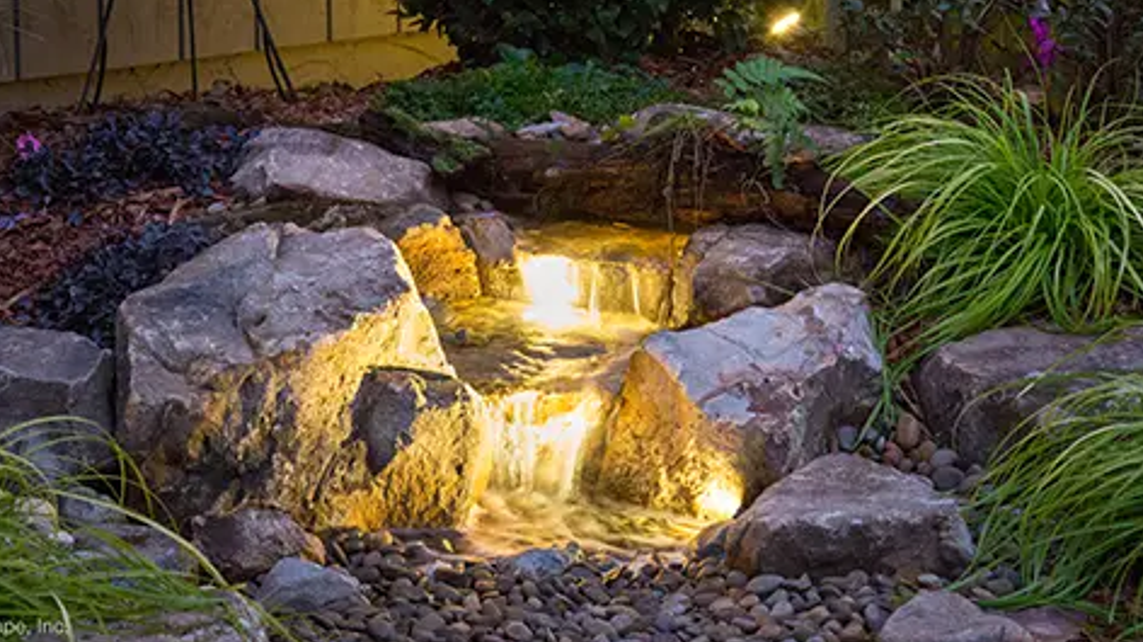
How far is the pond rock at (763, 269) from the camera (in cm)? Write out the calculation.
Edge pixels: (671, 294), (835, 251)
Actual span ≈ 40.1 cm
Span in the image = √((835 − 671)² + (294 − 251)²) = 170 px
Focal length ≈ 1870 px
Depth = focal length × actual span / span in the image = 1870 × 40.1 / 170 = 441.1 cm
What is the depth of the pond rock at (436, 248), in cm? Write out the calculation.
Edge pixels: (407, 208), (465, 301)
Actual span ≈ 26.5 cm
Span in the image = √((465 − 407)² + (301 − 208)²) = 110 px
Depth = focal length × actual span / span in the image = 1870 × 26.5 / 110 = 450.5 cm
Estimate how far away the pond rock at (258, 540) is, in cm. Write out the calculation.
Edge pixels: (209, 562), (318, 537)
Actual span ≈ 20.8 cm
Span in the image = √((318 − 209)² + (562 − 537)²) = 112 px
Depth = focal length × actual span / span in the image = 1870 × 20.8 / 112 = 347.3 cm
